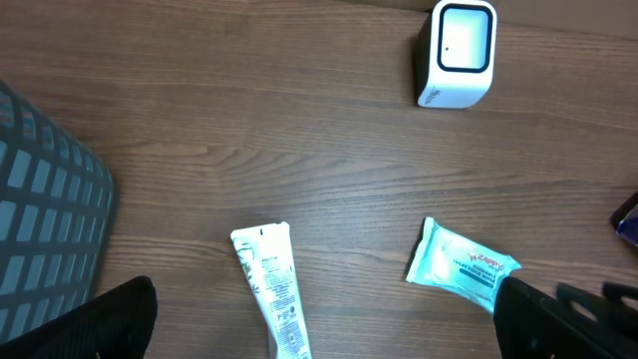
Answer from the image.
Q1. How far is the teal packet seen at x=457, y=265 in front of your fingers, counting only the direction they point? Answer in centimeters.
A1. 25.3 cm

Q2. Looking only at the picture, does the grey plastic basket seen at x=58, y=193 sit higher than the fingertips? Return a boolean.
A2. true

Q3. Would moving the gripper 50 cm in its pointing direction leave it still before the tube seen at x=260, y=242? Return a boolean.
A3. false

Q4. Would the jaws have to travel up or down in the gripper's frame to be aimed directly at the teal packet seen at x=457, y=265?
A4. down

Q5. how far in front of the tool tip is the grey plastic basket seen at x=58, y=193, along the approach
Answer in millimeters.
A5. 164 mm

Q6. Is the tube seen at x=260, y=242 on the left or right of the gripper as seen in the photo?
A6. left

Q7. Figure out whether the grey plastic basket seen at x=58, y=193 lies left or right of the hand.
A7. left

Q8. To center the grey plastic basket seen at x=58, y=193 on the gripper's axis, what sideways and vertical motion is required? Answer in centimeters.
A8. left 21.9 cm, down 5.5 cm

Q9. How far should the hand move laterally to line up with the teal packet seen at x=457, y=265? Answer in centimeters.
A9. right 17.5 cm

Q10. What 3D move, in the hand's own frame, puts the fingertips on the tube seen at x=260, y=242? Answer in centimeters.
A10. left 7.1 cm, down 16.4 cm, forward 24.2 cm

